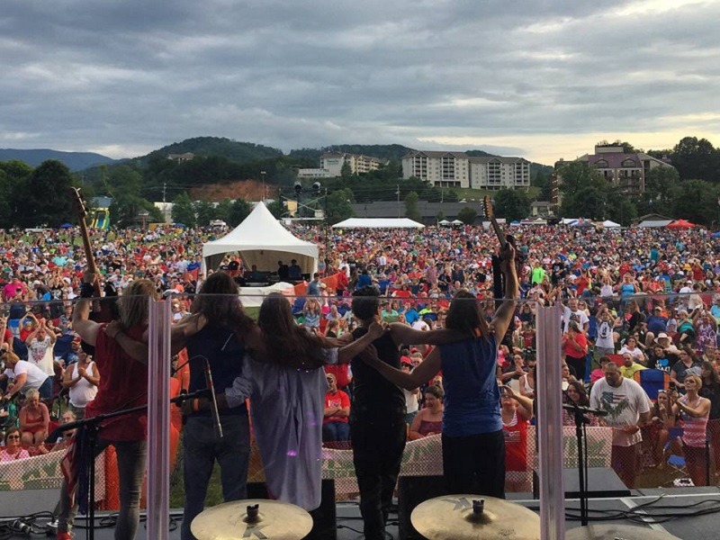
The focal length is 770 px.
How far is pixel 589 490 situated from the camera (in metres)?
4.27

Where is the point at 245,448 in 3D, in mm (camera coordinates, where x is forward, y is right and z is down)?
(3934, -585, 910)

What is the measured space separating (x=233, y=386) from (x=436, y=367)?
1.06 metres

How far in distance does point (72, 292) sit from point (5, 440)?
15.6 meters

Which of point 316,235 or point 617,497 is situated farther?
point 316,235

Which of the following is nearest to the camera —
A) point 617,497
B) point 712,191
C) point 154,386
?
point 154,386

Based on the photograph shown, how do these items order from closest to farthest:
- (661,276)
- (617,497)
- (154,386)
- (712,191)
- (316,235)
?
(154,386), (617,497), (661,276), (316,235), (712,191)

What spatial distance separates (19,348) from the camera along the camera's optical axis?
12.8 ft

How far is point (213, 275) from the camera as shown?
13.6 ft

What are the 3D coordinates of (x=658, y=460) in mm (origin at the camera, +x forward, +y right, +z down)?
(4289, 1658, 1058)

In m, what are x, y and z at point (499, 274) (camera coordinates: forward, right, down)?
(5.34, 0.97, 0.03)

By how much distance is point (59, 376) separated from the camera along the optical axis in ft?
13.0

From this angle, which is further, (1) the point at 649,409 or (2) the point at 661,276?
(2) the point at 661,276

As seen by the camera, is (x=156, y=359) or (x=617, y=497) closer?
(x=156, y=359)

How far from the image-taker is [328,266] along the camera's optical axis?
26.8 meters

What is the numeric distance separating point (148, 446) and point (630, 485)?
2.70m

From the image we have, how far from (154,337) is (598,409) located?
7.71ft

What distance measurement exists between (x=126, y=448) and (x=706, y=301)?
3.17 m

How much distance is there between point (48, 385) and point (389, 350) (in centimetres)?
175

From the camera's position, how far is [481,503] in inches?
149

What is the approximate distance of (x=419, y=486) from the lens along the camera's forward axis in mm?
4145

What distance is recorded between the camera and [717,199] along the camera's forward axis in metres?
72.1

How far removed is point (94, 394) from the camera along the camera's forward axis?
13.0 ft
